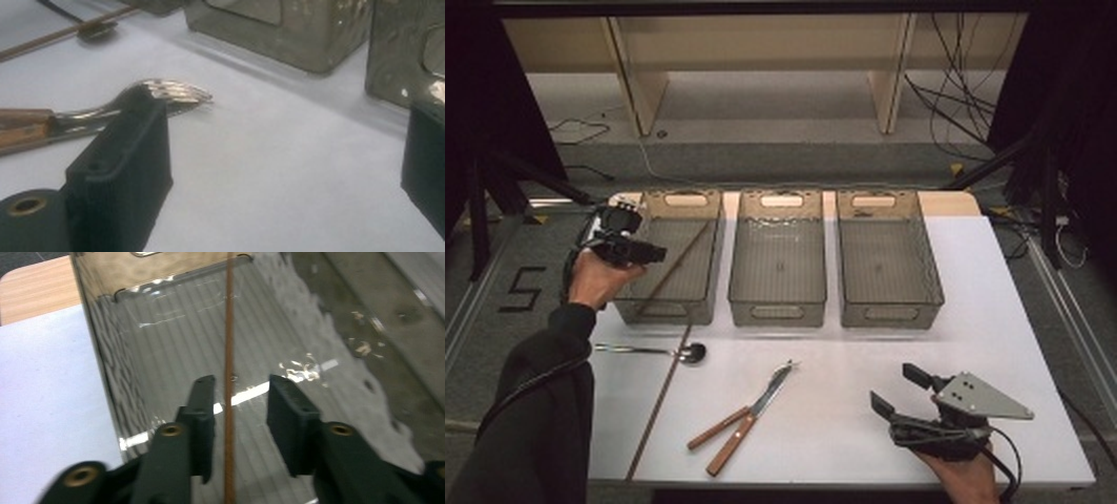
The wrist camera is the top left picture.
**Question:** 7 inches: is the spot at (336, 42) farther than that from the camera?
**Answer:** yes

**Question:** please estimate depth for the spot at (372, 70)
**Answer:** 9 inches

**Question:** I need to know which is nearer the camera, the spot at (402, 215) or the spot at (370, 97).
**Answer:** the spot at (402, 215)

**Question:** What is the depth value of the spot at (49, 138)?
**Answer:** 10 inches

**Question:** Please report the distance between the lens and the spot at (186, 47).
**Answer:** 13 inches

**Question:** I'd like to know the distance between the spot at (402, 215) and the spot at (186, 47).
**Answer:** 9 inches

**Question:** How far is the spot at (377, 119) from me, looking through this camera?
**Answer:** 9 inches

